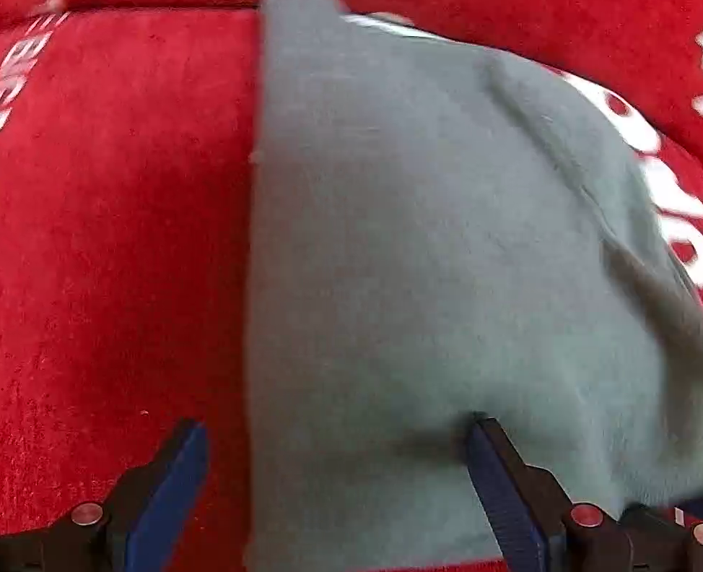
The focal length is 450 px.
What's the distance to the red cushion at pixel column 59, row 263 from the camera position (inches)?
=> 6.3 inches or so.
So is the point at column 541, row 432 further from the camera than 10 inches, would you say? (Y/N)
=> N
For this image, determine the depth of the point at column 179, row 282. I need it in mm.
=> It's about 168 millimetres away.
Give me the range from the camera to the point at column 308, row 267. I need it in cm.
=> Maybe 14.1 centimetres.
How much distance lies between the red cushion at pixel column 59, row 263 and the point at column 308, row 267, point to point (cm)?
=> approx 11.0 centimetres
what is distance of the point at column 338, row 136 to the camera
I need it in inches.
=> It's roughly 6.4 inches from the lens.
